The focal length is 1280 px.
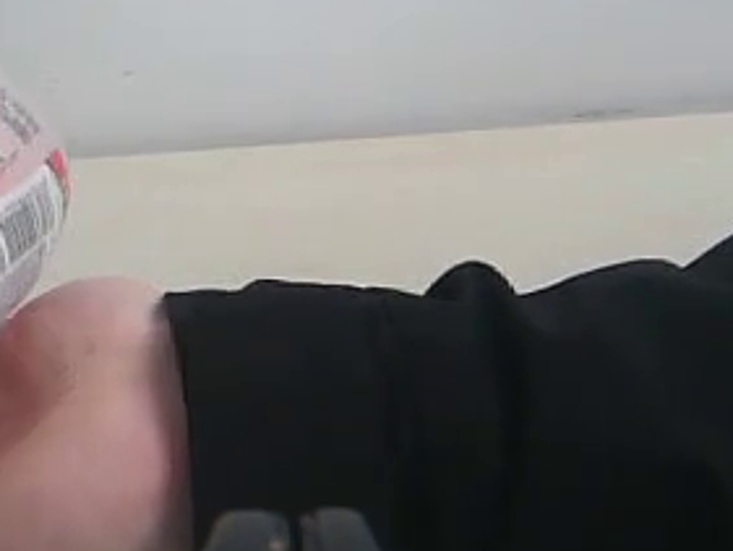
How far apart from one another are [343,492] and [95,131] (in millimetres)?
490

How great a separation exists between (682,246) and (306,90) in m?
0.240

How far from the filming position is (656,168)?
0.634m

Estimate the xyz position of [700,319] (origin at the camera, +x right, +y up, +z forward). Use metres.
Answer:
(0.073, -0.010, 0.288)

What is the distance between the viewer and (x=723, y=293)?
29.1cm

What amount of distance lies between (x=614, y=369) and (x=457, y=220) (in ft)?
1.061

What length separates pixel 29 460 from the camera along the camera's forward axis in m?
0.269

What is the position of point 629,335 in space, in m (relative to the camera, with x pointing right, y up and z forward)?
(0.057, -0.013, 0.286)

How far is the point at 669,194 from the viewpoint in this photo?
0.608 m

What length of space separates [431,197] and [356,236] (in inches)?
1.98

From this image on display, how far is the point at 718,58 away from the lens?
716 mm

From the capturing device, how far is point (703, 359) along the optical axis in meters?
0.282

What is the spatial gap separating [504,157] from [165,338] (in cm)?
39.4

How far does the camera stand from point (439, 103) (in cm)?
71.6

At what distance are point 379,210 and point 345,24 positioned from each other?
0.426ft

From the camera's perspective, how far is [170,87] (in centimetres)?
70.7

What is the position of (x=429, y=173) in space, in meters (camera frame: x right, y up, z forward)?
(0.031, 0.051, 0.647)

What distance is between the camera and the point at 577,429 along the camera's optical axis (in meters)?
0.272
